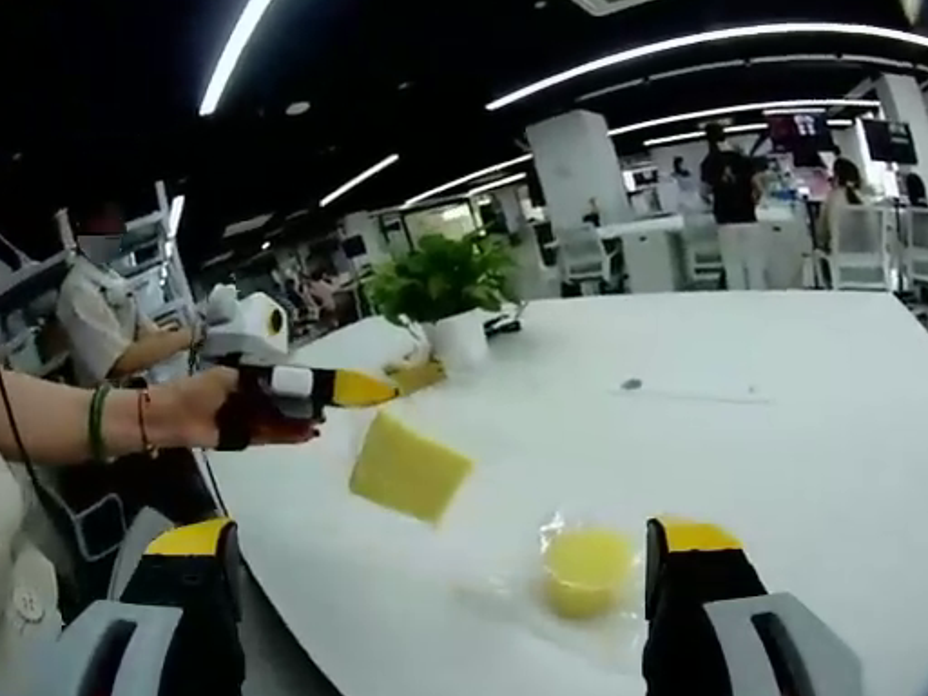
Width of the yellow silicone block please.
approximately 0.082 m
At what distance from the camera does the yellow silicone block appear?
approximately 0.288 m
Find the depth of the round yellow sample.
approximately 0.264 m
